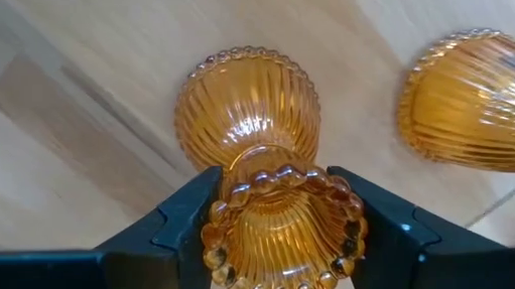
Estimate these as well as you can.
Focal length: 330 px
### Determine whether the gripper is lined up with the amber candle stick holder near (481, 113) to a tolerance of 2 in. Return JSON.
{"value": false}

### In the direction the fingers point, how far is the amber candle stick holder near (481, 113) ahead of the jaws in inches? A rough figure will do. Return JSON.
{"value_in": 1}

